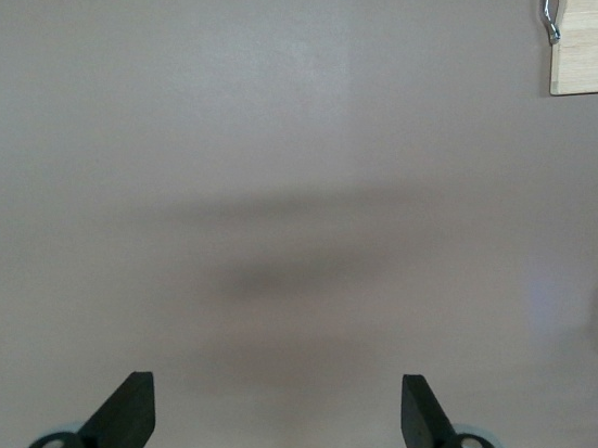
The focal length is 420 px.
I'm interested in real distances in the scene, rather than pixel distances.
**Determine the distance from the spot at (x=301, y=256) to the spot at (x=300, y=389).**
20.4 cm.

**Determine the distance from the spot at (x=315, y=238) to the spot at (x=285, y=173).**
9.4 cm.

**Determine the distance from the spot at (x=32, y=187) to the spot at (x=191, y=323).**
26.8 cm.

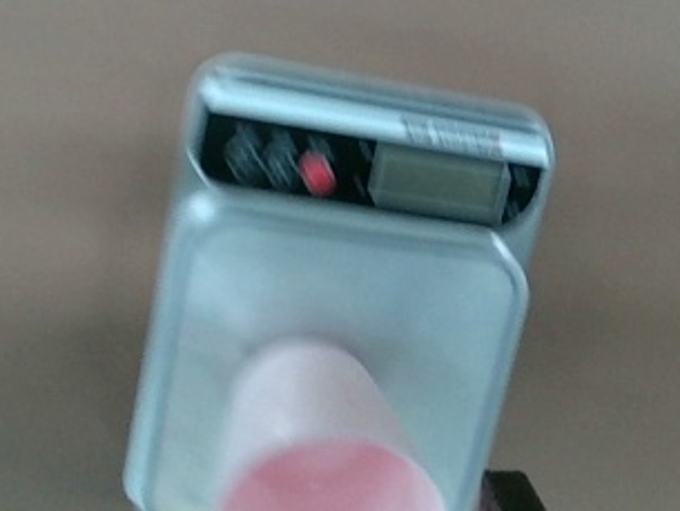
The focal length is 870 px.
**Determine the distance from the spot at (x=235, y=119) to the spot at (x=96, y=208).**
7.3 cm.

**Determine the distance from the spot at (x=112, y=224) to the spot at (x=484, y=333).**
15.8 cm.

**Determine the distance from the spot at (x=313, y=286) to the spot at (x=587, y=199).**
12.8 cm.

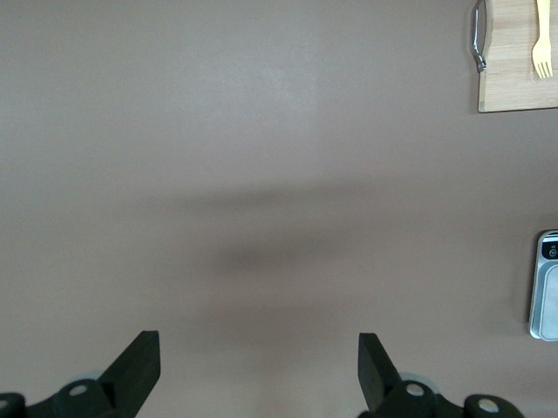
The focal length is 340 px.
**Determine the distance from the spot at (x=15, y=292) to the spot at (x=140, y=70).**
42.9 cm.

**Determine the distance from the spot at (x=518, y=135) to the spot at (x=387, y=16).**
27.9 cm.

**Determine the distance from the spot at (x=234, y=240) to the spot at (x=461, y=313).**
42.6 cm.

